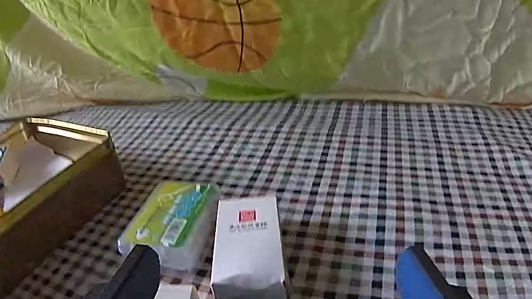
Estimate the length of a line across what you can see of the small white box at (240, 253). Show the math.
True size: about 4.0 cm
Edges: (213, 255), (282, 251)
Apparent size = sqrt((282 - 213)^2 + (255 - 251)^2) = 69 px
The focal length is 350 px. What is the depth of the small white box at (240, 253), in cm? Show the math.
Distance from the camera = focal length * true size / apparent size = 350 * 4.0 / 69 = 20.3 cm
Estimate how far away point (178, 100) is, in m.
0.475
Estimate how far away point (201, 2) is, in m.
0.370
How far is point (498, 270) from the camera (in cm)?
18.8
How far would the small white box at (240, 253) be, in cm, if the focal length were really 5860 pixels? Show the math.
Distance from the camera = focal length * true size / apparent size = 5860 * 4.0 / 69 = 339.7 cm
